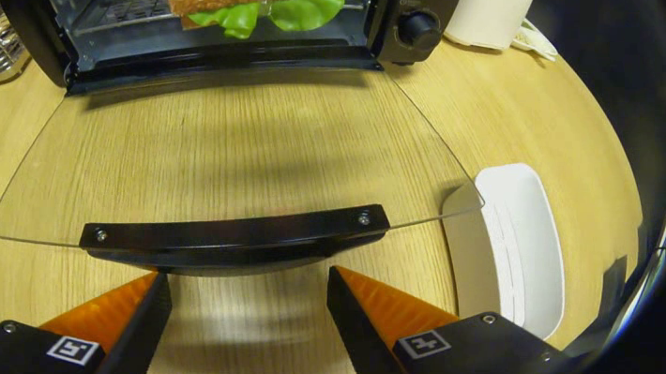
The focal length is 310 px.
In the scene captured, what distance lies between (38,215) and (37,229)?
12 mm

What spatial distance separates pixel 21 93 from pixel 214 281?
277mm

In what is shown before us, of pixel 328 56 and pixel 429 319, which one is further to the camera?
pixel 328 56

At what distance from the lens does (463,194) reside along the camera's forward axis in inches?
7.13

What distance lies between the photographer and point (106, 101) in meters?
0.184

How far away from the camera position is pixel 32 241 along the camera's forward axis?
128mm

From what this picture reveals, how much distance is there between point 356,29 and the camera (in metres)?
0.224

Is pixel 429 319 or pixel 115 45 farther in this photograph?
pixel 115 45

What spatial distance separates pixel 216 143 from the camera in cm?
19.3

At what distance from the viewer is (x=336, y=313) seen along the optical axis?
144 millimetres

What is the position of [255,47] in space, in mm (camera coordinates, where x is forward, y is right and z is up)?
(199, -52, 118)

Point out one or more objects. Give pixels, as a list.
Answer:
- white plate [516,252]

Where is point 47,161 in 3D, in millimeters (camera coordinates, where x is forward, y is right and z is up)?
(152, -204, 15)

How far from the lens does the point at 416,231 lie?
0.203m

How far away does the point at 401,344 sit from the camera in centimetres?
8.5

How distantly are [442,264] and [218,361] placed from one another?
0.154 m

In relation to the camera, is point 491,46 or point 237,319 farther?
point 491,46

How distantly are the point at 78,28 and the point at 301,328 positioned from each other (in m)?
0.284
